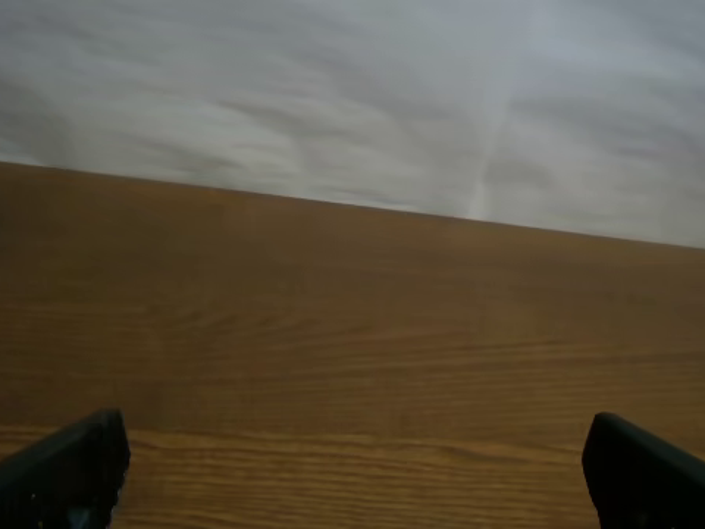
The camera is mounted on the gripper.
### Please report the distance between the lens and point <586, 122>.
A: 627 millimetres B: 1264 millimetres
A

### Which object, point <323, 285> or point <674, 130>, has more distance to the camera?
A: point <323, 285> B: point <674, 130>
B

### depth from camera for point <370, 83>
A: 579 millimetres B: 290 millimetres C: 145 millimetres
A

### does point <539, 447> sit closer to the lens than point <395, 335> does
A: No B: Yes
B

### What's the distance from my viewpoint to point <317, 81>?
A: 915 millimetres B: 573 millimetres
B

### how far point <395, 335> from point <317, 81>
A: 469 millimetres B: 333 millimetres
B

